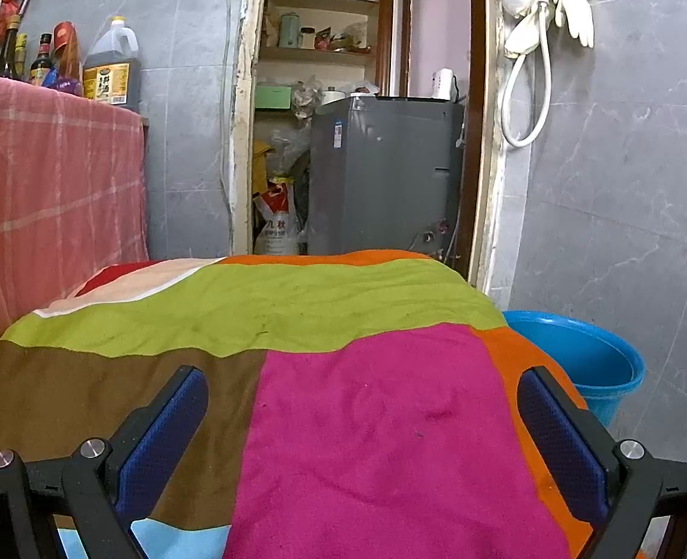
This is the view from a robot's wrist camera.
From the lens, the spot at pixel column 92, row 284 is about 14.5 inches away.
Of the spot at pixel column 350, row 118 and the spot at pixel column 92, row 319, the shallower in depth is the spot at pixel column 92, row 319.
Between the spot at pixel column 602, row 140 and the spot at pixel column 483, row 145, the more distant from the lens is the spot at pixel column 483, row 145.
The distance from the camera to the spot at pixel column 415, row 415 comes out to 8.5 inches.
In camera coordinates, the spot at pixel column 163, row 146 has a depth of 29.3 inches.
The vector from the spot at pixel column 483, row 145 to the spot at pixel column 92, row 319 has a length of 41.8 inches.
